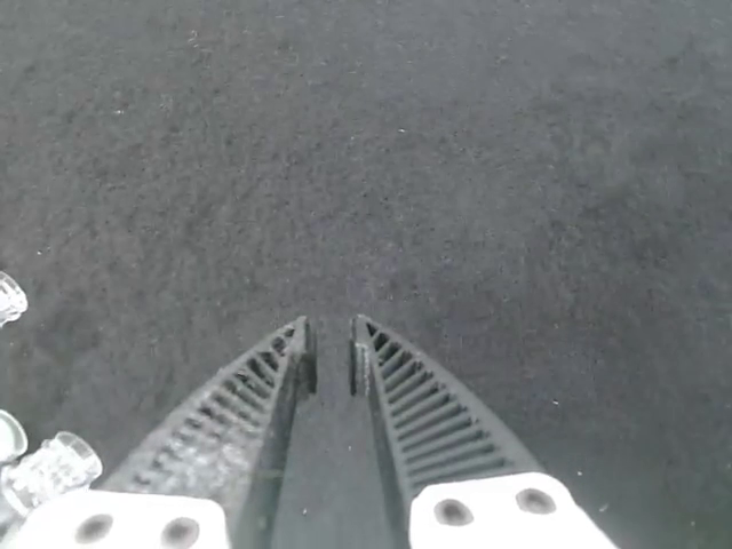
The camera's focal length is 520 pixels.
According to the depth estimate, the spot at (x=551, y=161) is 21cm from the camera.
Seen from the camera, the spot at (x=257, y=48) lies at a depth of 25cm.
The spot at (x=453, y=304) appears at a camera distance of 19cm.
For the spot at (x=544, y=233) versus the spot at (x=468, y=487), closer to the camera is the spot at (x=468, y=487).
